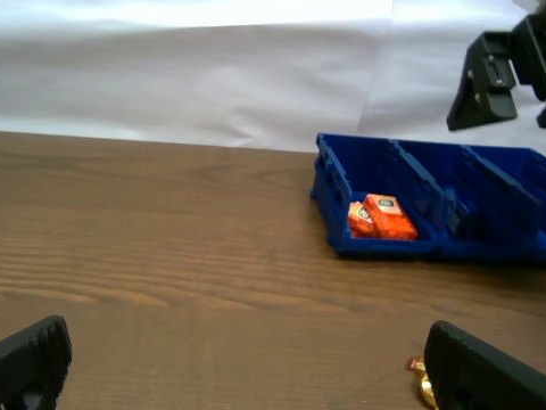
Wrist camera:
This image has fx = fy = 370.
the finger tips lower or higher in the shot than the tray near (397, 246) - lower
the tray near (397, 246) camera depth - 37.4 centimetres
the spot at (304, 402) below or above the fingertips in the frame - below
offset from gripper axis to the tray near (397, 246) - 14.4 centimetres to the right, then 13.0 centimetres down
